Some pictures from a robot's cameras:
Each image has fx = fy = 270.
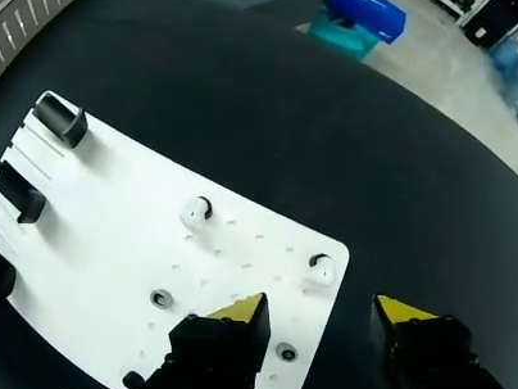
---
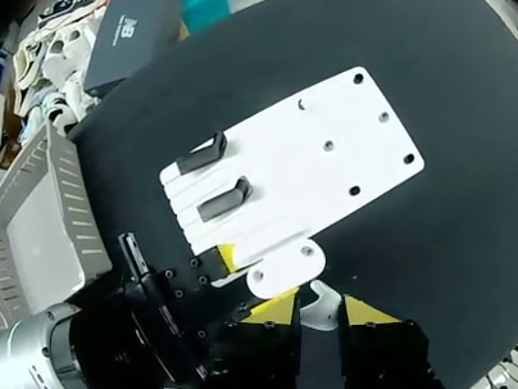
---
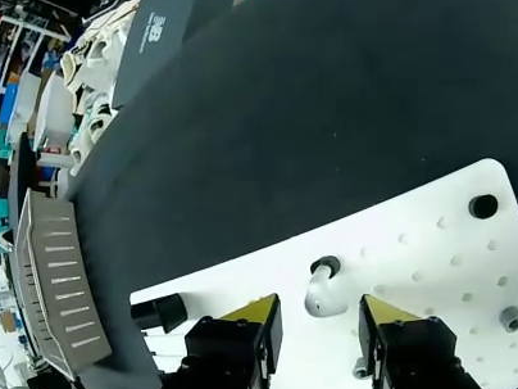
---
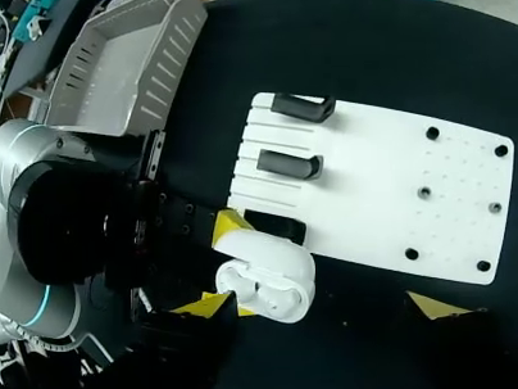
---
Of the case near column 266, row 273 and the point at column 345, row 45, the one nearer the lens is the case near column 266, row 273.
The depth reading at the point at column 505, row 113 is 194 mm.
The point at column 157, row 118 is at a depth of 346 mm.
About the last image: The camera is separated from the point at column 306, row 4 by 301 mm.
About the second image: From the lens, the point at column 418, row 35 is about 310 mm away.
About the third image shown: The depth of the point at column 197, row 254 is 187 mm.
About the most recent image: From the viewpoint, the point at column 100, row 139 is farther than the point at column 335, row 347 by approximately 182 mm.
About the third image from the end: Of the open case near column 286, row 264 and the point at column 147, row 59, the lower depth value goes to the open case near column 286, row 264.
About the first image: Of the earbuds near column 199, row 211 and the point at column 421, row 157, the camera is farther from the point at column 421, row 157.
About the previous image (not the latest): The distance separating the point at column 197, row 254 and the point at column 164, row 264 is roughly 42 mm.
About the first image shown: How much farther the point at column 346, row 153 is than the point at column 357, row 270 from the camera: 28 mm.
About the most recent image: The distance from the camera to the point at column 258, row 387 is 286 mm.
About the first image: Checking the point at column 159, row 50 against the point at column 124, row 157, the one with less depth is the point at column 124, row 157.
